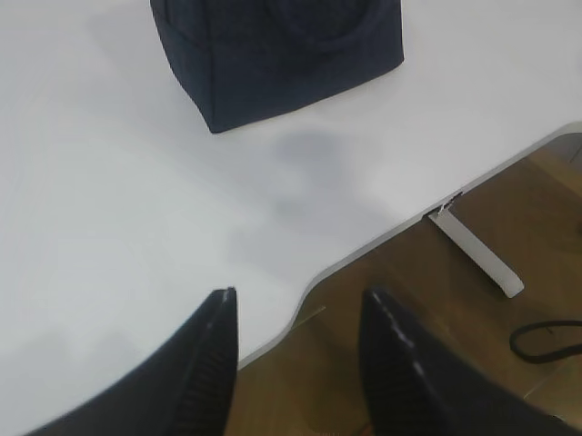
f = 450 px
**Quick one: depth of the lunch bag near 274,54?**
0.360m

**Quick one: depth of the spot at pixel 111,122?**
0.426m

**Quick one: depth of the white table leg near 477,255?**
0.761m

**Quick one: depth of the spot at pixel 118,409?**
0.073m

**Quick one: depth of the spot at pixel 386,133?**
0.413m

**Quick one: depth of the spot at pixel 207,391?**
0.108m

